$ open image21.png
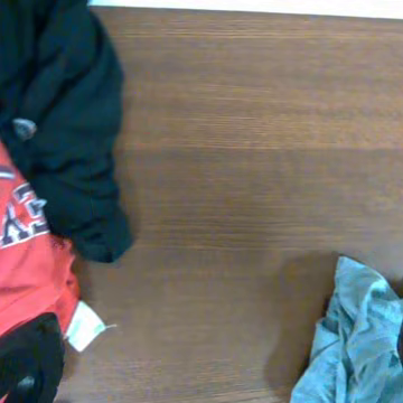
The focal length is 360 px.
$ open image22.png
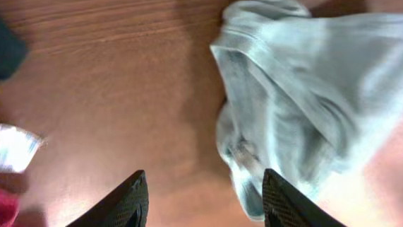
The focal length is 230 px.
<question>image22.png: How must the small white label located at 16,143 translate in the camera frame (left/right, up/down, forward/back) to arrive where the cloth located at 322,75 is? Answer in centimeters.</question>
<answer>right by 27.7 centimetres, then up by 6.1 centimetres, then forward by 1.6 centimetres</answer>
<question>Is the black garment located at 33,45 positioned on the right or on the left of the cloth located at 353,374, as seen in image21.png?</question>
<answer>left</answer>
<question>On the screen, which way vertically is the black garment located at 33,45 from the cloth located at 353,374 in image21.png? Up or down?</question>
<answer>up</answer>
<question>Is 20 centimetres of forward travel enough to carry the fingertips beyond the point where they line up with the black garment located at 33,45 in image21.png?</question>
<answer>no</answer>
